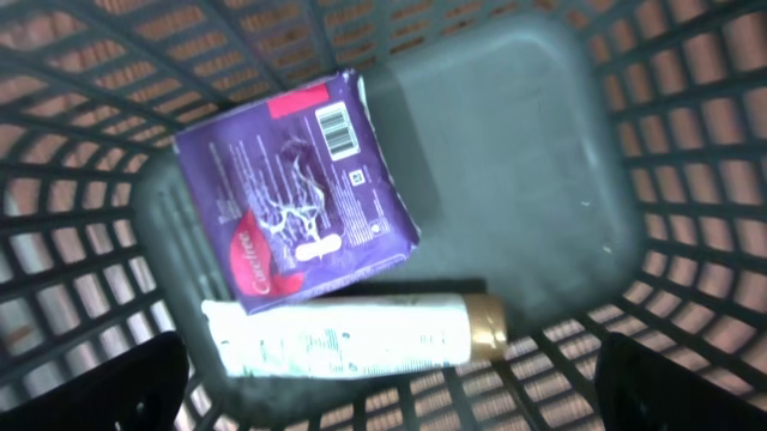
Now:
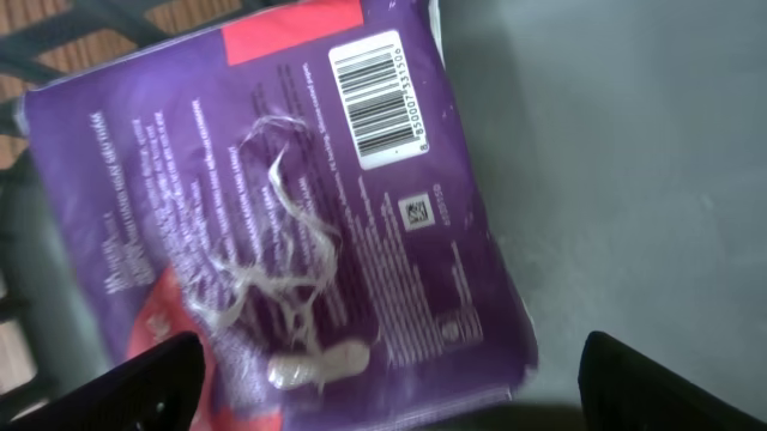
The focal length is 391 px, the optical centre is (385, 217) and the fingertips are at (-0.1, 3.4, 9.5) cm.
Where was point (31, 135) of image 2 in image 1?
[180, 155]
